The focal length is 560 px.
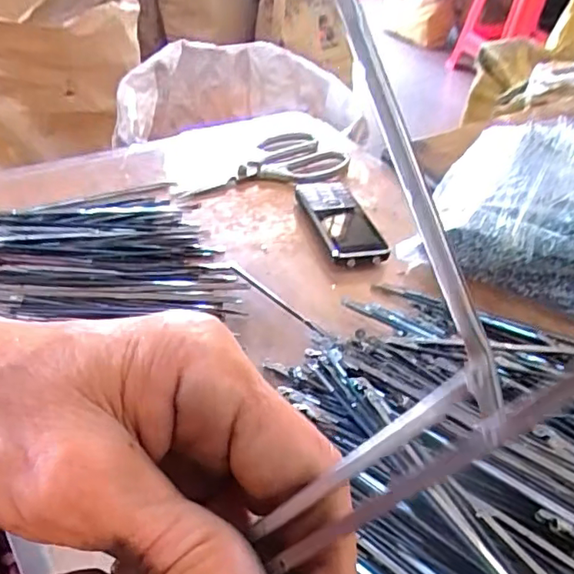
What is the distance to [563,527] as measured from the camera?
275mm

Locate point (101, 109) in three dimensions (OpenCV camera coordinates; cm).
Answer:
(-30.6, -27.5, 96.3)

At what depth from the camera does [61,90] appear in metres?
0.912

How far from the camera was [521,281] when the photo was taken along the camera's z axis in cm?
49.4

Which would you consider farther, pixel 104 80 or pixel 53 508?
pixel 104 80

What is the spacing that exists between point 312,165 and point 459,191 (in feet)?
0.510

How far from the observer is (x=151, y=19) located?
1865 mm

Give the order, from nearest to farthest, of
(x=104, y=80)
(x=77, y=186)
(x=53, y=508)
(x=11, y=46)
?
(x=53, y=508) → (x=77, y=186) → (x=11, y=46) → (x=104, y=80)

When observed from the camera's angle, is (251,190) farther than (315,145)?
No

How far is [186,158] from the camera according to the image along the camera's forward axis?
64.2 centimetres

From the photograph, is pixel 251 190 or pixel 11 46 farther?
pixel 11 46

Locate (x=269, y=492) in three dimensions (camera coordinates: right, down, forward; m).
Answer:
(-0.004, 0.049, 0.125)

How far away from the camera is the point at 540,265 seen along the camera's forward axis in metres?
0.477

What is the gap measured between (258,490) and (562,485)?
228 millimetres

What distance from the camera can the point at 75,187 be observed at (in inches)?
23.31

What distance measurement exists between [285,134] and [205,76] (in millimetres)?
357

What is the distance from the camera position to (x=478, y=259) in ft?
1.637

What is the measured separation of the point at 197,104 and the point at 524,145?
0.588m

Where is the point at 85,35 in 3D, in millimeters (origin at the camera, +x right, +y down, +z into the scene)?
(-292, -343, 861)

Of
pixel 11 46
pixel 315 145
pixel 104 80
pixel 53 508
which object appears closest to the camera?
pixel 53 508

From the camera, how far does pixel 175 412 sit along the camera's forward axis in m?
0.122

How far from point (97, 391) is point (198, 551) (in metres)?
0.042
